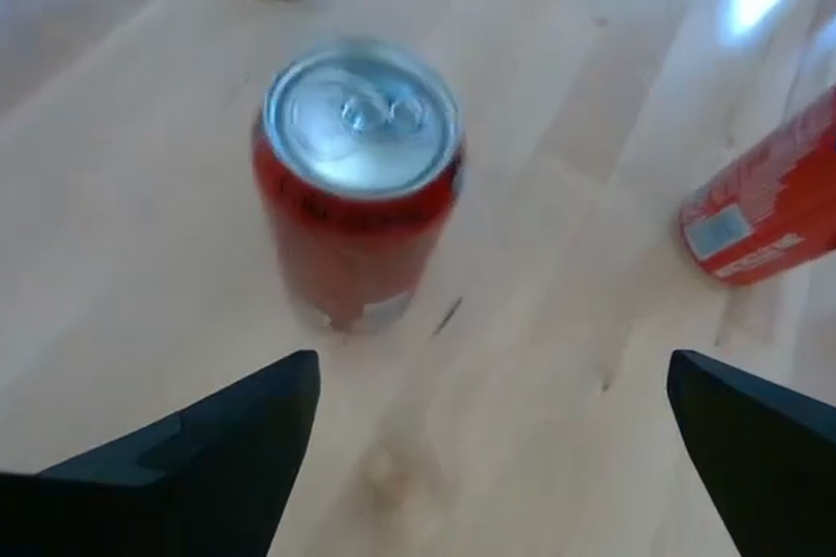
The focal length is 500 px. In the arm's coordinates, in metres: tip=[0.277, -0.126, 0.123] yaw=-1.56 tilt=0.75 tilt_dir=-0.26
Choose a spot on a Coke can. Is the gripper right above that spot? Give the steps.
Coke can: pixel (356, 133)
Going straight down, the gripper lands at: (396, 427)
Gap right in the image ≈ -0.031 m
Gap up in the image ≈ 0.064 m
Image right, in the arm's axes = (cos(yaw), sin(yaw)) = (cos(-1.56), sin(-1.56)) = (0.011, -1.000)
Image up, in the arm's axes = (-sin(yaw), cos(yaw)) = (1.000, 0.011)
Move = gap right × image right + gap up × image up = -0.031 × (0.011, -1.000) + 0.064 × (1.000, 0.011) = (0.064, 0.032) m
New position = tip + move = (0.277, -0.126) + (0.064, 0.032) = (0.341, -0.094) m
Distance to move = √(0.064² + 0.032²) = 0.072 m
Lined up (within 0.02 m)? 0.072 ≥ 0.02, so no
